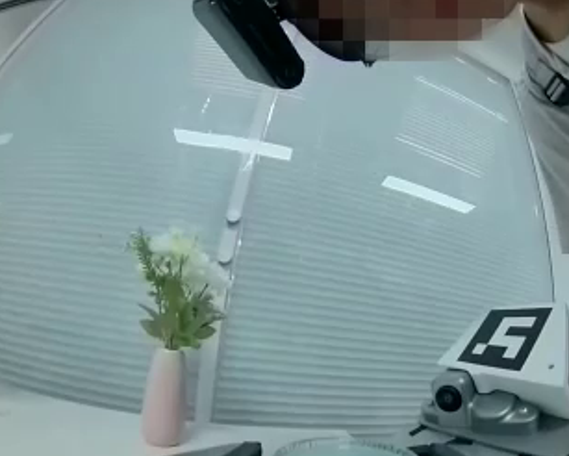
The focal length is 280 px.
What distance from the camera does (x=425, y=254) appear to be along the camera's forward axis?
701 mm

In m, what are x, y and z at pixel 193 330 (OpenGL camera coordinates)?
(-0.135, -0.140, -0.384)

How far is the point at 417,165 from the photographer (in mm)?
827

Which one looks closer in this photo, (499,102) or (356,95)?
(356,95)

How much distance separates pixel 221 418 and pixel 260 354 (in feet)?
0.507

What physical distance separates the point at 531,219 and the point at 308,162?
33.97 inches

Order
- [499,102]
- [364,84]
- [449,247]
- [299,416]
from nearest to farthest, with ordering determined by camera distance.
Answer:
[299,416]
[449,247]
[364,84]
[499,102]

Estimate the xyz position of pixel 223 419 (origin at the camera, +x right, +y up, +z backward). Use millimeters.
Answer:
(-141, -373, -480)

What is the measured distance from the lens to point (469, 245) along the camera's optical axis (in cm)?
73.9

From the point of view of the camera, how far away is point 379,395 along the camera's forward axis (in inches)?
20.83

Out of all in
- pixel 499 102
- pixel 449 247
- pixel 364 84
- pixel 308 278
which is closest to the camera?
pixel 308 278

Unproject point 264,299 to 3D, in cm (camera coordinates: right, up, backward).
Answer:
(-4.7, -15.1, -59.8)

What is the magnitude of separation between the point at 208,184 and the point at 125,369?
446 mm

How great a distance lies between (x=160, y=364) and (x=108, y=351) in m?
0.280

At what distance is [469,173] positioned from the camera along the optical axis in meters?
0.862

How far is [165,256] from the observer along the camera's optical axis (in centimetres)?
41.4

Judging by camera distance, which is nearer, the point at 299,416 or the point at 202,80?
the point at 299,416

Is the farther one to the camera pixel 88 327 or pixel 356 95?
pixel 356 95

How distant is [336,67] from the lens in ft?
3.122

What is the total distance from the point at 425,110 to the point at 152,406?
1136 millimetres

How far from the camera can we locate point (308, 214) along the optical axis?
0.701 metres

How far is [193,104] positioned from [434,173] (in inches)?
28.63

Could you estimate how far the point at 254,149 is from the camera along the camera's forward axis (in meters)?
0.757
